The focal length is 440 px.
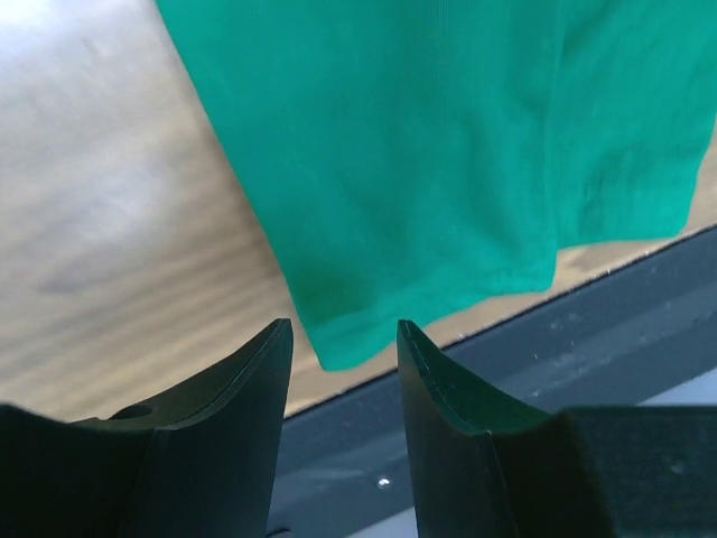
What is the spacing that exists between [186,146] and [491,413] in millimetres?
119

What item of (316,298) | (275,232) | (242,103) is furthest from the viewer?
(316,298)

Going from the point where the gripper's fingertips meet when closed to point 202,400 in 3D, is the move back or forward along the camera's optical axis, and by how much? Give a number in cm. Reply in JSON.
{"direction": "back", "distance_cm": 6.9}

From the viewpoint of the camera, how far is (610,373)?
264 millimetres

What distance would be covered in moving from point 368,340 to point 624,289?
0.456ft

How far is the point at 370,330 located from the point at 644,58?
150 millimetres

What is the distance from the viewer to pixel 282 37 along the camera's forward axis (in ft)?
0.42

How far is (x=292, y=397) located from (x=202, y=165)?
119 mm

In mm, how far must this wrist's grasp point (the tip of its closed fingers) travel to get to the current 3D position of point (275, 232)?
43

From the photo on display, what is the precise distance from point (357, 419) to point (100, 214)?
15.6 centimetres

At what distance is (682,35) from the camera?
15.9 centimetres

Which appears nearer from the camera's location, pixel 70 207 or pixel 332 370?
pixel 70 207

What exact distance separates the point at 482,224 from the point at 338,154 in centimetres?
6.7

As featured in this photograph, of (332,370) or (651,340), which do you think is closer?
(332,370)

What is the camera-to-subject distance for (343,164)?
15.2cm

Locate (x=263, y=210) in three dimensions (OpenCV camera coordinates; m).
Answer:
(-0.034, -0.022, 0.152)

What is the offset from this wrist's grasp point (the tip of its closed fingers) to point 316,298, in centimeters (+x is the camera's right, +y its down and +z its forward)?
(-1.2, -0.9, 3.1)

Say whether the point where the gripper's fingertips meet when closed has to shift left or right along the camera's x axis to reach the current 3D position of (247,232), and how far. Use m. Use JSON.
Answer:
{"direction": "left", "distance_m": 0.035}

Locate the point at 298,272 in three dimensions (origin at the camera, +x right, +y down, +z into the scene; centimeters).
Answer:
(-2.4, -0.1, 17.0)

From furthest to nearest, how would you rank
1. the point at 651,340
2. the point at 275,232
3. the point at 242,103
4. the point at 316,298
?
the point at 651,340, the point at 316,298, the point at 275,232, the point at 242,103

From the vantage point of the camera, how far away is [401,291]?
189mm

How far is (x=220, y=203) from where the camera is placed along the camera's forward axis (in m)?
0.15

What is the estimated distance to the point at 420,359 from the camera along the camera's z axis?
0.346ft

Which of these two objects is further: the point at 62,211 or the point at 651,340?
the point at 651,340

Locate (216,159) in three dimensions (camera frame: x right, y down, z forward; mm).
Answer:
(-47, -37, 142)

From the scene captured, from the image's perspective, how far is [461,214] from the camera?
0.574ft

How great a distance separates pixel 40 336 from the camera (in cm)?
16.1
